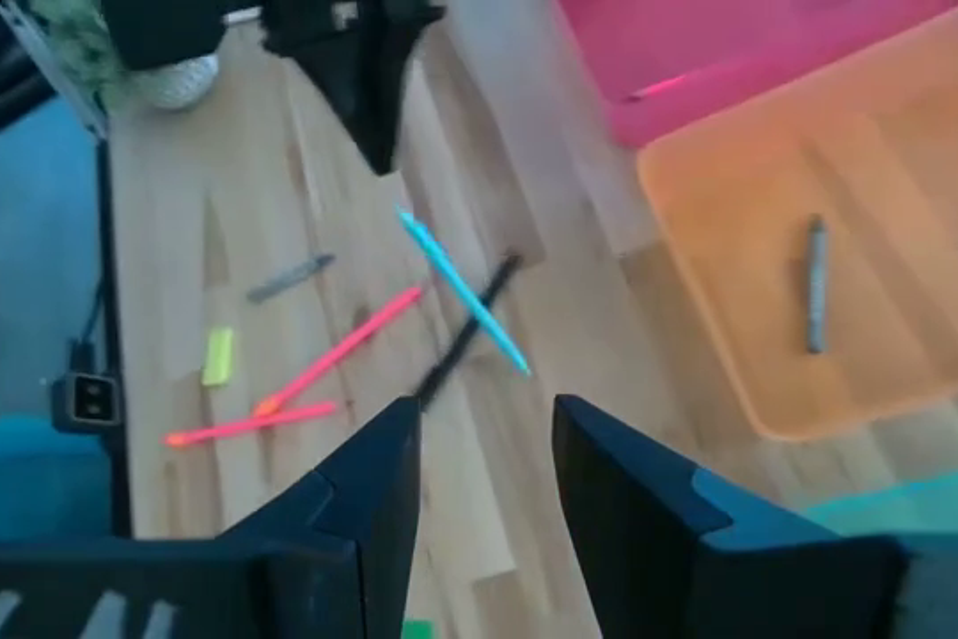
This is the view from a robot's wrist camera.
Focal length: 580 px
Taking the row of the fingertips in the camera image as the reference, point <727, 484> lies below it.
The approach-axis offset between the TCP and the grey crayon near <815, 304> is 232mm.
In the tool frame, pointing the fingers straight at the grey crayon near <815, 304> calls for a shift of 216mm right and 56mm down.
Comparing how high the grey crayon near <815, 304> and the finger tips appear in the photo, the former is higher.
